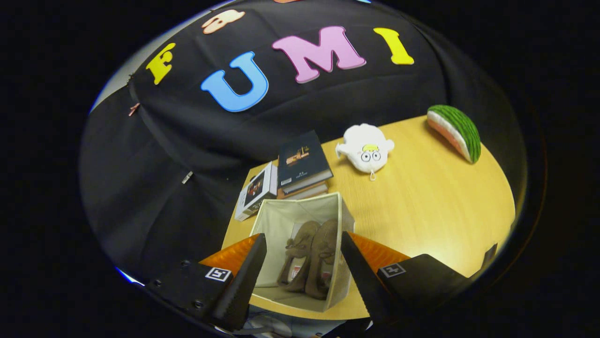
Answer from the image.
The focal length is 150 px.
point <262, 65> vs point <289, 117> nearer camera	Point <262, 65>.
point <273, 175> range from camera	569 mm.
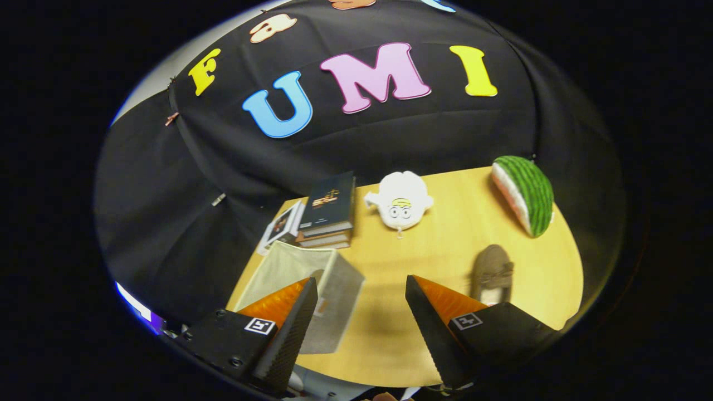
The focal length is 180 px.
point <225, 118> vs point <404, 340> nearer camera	Point <404, 340>.
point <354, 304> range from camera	388 mm.
